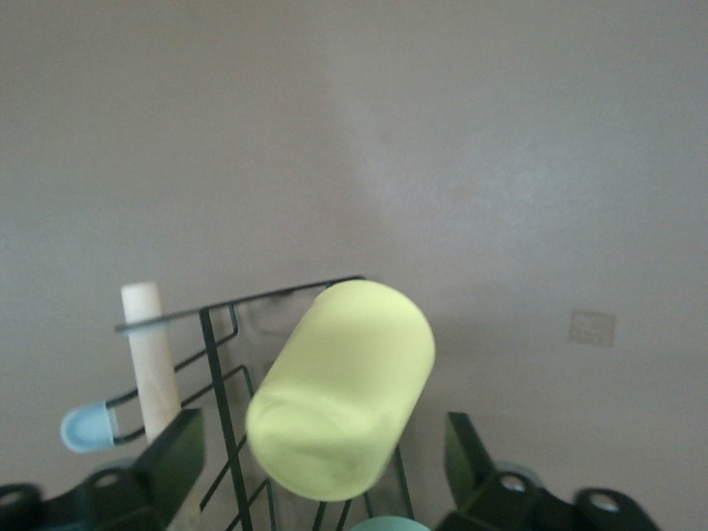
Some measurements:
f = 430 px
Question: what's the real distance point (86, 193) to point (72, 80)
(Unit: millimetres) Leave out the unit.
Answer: 97

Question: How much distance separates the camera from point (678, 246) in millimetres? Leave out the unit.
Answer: 288

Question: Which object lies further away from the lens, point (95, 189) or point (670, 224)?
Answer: point (95, 189)

